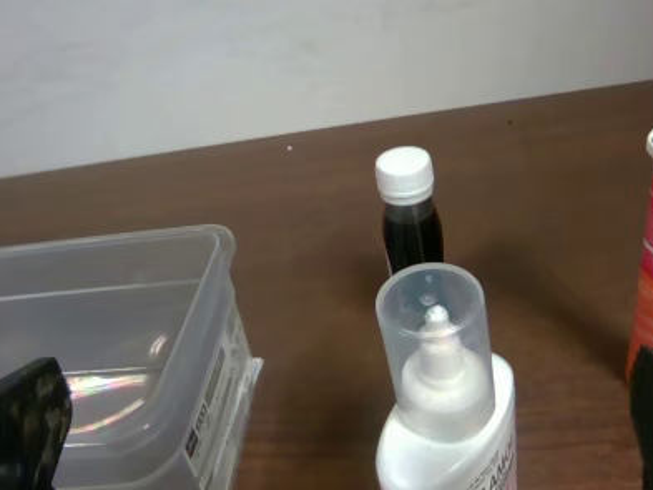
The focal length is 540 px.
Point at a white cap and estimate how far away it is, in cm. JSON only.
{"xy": [404, 163], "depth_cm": 28.7}
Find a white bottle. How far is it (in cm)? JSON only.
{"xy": [449, 442], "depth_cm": 16.3}
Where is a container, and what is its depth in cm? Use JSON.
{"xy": [117, 304], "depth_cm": 32.1}
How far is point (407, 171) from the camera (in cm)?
28.0
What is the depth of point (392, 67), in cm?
60.5
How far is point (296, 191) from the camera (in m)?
0.51
